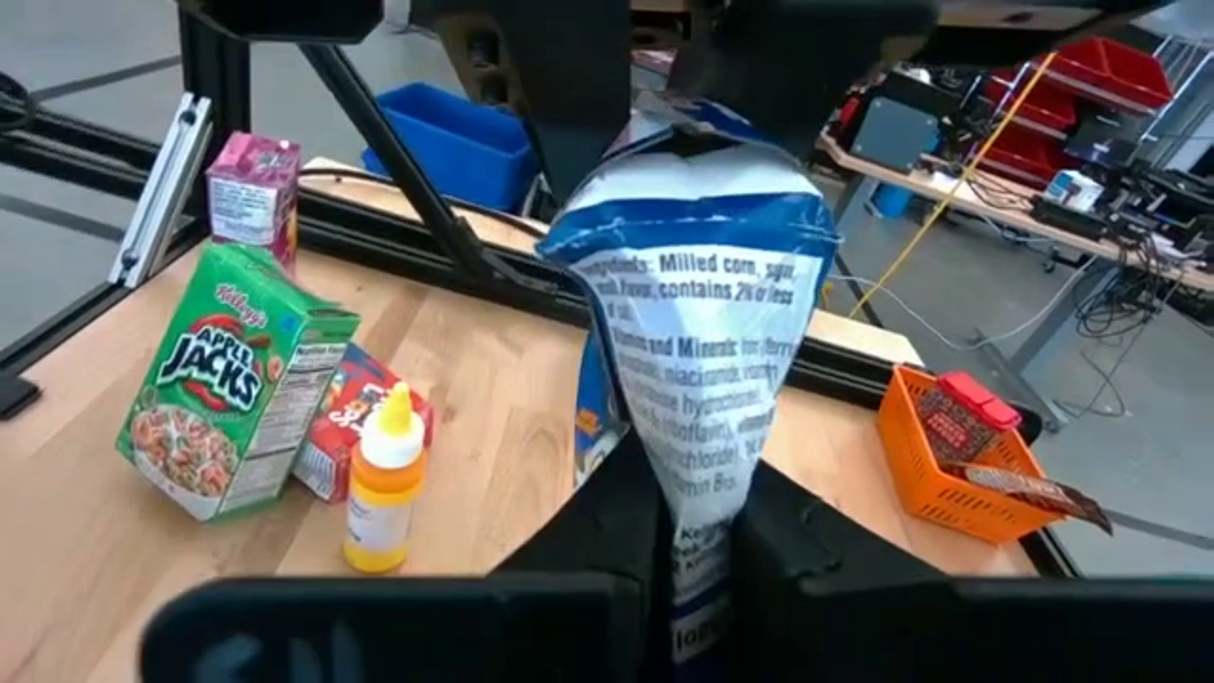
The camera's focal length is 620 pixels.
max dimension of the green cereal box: 12.5 centimeters
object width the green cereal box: 8.2 centimeters
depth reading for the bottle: 28.0 centimeters
